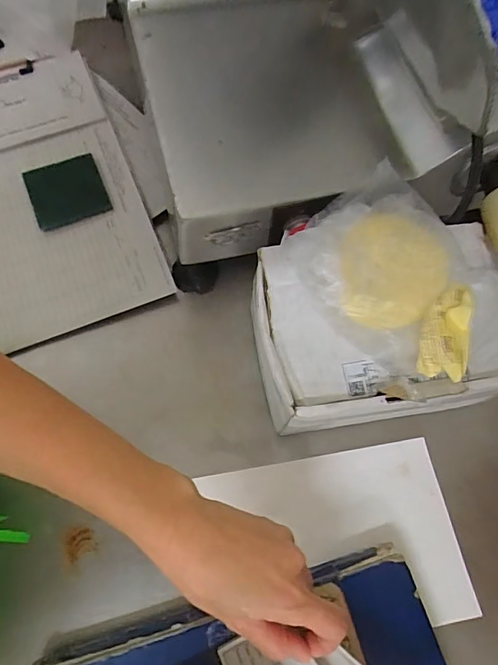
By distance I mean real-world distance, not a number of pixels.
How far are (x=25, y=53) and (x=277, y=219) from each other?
0.408m

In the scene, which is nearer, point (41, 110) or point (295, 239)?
point (295, 239)

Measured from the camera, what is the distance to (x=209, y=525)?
26.5 cm

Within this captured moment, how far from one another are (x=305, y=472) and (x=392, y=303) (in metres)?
0.164

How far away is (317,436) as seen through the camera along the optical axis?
0.403 metres

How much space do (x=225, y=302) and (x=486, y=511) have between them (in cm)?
29.9

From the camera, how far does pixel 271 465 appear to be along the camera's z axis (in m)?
0.383

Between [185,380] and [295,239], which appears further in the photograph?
[185,380]

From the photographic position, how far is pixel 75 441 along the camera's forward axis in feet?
0.840

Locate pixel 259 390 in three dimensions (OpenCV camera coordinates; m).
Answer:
(0.009, 0.054, 0.415)

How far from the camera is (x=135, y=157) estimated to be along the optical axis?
491mm

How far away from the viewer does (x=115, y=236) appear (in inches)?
17.66

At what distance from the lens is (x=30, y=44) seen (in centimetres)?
51.6

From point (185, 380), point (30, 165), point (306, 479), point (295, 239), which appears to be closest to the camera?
point (295, 239)

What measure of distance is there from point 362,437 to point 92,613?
258mm

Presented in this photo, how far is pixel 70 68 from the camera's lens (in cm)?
52.2

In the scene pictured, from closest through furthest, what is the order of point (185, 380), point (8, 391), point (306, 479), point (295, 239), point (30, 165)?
point (8, 391)
point (295, 239)
point (306, 479)
point (185, 380)
point (30, 165)

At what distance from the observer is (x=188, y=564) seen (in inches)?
10.02

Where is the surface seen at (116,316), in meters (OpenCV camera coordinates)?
(-0.128, -0.015, 0.431)

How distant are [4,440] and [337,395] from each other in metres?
0.220

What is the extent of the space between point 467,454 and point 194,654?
0.278m

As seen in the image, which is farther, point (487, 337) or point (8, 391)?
point (487, 337)

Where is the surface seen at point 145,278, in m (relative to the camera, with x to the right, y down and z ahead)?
(-0.101, -0.053, 0.435)
